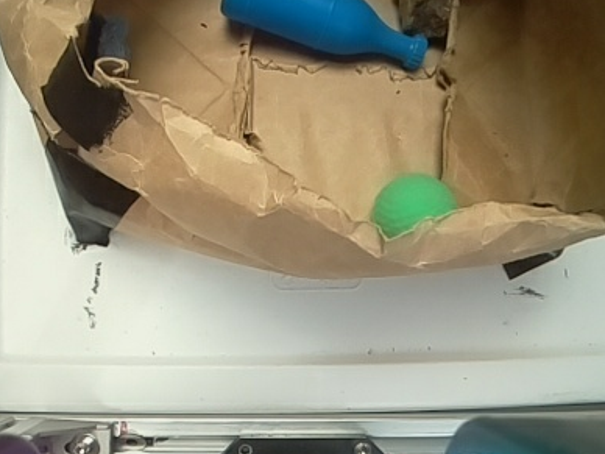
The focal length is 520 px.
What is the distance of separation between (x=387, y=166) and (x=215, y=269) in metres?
0.11

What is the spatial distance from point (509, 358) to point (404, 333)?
0.193 feet

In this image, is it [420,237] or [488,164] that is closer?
[420,237]

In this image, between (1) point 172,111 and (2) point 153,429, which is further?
(2) point 153,429

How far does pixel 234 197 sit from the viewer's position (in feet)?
0.53

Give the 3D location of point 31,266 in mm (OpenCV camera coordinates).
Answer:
(-149, 20, 268)

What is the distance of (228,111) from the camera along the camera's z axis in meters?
0.29

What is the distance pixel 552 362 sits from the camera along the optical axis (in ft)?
0.94

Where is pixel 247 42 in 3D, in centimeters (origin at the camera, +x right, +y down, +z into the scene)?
(-3.0, -10.1, 29.0)

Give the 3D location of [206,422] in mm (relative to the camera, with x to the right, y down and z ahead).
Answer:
(-50, 104, 263)

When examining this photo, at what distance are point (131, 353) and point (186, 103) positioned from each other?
0.461 ft

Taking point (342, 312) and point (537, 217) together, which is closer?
point (537, 217)

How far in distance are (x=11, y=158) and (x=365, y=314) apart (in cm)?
21.8

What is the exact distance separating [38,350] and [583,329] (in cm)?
30.1

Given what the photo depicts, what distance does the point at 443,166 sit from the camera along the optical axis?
0.947 feet

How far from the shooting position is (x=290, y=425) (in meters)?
0.27

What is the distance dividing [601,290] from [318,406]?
0.17m

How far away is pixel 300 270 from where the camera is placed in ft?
0.61

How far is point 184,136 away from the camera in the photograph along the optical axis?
16.0cm

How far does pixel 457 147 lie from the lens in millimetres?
289

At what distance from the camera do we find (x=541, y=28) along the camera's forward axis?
30.0 centimetres
